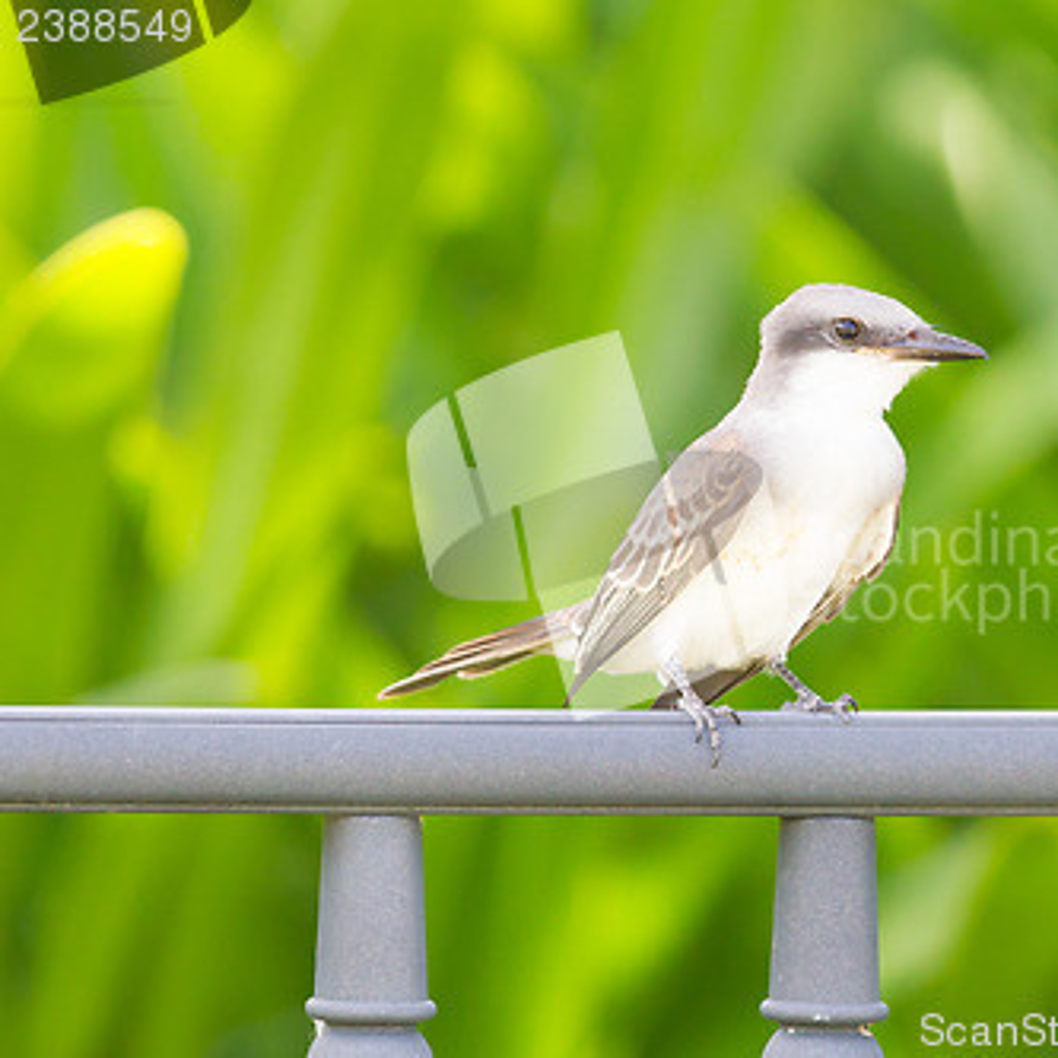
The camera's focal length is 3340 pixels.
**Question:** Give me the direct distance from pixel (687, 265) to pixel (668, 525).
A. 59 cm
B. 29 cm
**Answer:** B.

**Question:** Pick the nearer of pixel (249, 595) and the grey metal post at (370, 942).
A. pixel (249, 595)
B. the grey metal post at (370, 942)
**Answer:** B.

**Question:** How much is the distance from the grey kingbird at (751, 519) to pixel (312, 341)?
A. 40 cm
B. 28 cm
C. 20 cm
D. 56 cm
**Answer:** B.

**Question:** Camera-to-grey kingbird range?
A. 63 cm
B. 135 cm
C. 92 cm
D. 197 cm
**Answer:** C.

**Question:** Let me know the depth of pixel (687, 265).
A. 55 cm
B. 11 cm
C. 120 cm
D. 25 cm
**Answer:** C.

